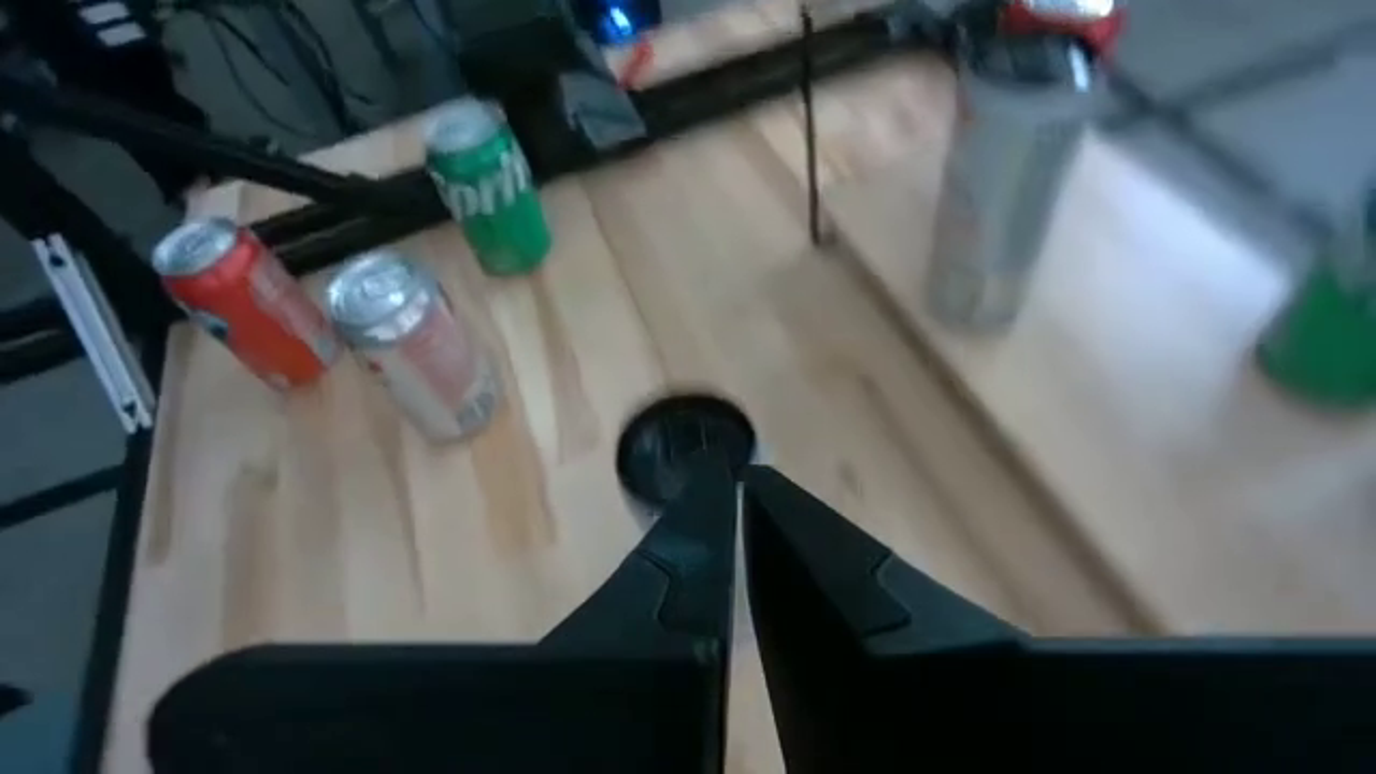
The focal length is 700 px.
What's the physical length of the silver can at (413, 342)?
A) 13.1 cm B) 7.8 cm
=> A
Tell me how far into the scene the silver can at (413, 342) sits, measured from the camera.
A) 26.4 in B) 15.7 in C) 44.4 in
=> B
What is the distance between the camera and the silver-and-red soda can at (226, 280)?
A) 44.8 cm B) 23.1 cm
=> A
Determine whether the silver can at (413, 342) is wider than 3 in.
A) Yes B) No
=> B
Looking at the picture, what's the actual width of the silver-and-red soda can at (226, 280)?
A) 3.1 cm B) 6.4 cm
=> B
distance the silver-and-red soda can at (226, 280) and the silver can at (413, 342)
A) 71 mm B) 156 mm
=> B
